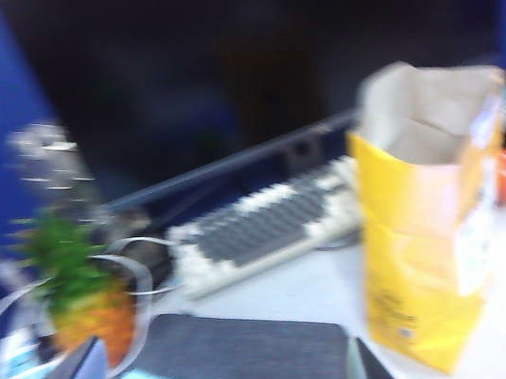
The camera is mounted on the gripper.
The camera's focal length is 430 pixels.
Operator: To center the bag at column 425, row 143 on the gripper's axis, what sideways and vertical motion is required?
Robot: Move the gripper 168 mm right and 105 mm down.
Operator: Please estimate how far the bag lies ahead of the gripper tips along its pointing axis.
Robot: Looks like 330 mm.
